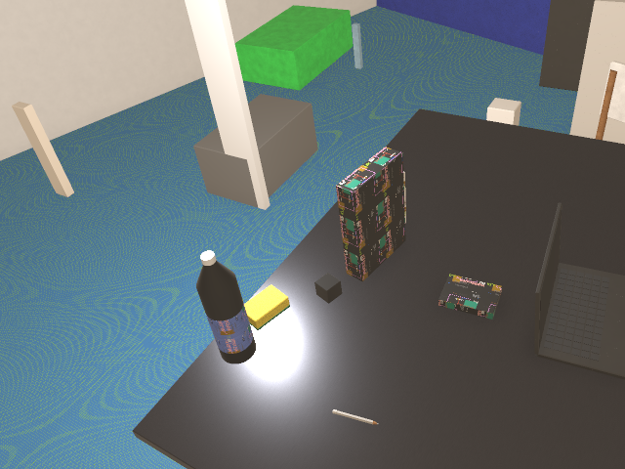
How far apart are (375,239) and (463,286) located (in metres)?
0.249

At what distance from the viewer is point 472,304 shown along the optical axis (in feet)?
4.542

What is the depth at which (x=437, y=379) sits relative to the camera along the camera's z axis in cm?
126.4

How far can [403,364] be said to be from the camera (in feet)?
4.278

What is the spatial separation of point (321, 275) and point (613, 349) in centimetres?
71.5

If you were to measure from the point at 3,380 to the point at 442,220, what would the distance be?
2.025 meters

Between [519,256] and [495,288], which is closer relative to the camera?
[495,288]

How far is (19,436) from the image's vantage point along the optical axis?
226.9 cm

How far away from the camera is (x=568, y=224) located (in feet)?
5.210

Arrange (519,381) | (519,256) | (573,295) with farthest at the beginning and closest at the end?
(519,256), (573,295), (519,381)

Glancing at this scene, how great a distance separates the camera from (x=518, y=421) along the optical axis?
1.165 metres

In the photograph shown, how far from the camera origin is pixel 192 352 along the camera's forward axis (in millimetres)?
2483

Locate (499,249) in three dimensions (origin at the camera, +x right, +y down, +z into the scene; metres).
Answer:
(0.503, 0.041, 1.547)

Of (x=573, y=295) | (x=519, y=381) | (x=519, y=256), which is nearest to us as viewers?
(x=519, y=381)

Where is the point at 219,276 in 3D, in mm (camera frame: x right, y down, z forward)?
(-197, 87, 1212)

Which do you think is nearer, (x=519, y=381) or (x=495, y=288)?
(x=519, y=381)

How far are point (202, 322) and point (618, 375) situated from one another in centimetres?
180.9

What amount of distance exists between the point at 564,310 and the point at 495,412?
0.329m

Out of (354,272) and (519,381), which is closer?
(519,381)

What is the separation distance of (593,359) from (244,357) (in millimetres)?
774

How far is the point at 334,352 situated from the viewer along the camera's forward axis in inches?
53.38

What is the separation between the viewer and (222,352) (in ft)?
4.439

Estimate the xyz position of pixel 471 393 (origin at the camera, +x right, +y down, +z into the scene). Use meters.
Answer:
(0.339, 0.339, 1.227)
